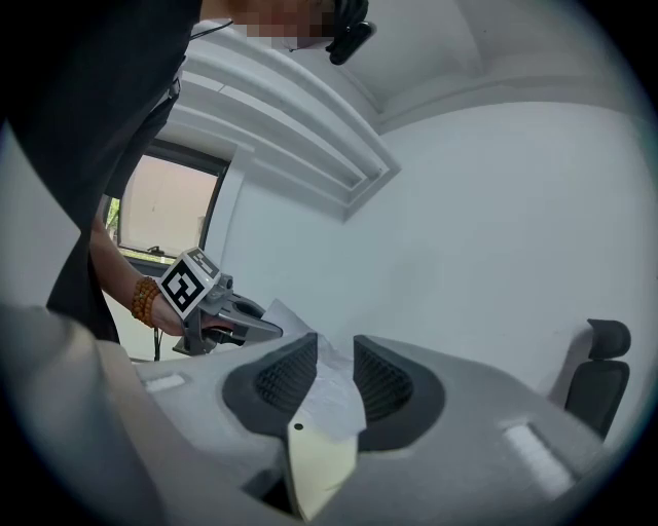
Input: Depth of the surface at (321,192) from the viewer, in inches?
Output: About 52 in.
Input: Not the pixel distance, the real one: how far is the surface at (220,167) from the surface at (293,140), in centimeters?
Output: approx 62 cm
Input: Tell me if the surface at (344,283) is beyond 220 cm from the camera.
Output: no
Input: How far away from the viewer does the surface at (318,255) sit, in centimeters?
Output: Roughly 137 cm.
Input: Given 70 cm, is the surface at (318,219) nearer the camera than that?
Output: no
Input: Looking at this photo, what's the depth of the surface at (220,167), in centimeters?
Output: About 97 cm from the camera.
